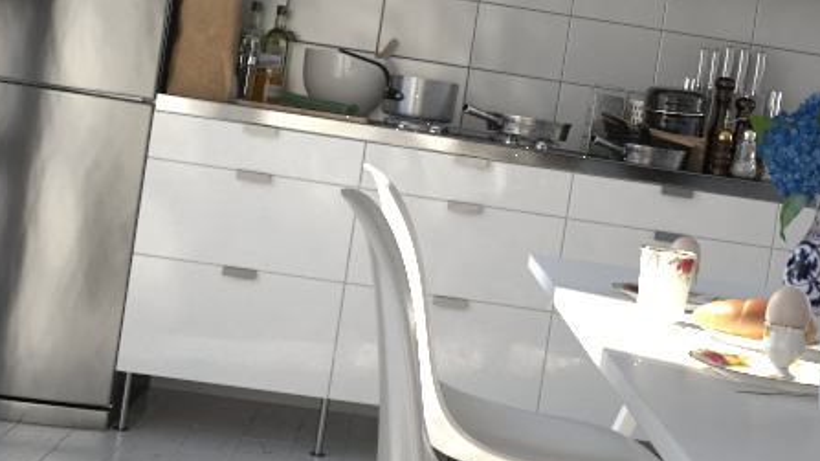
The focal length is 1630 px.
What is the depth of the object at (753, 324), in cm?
205.0
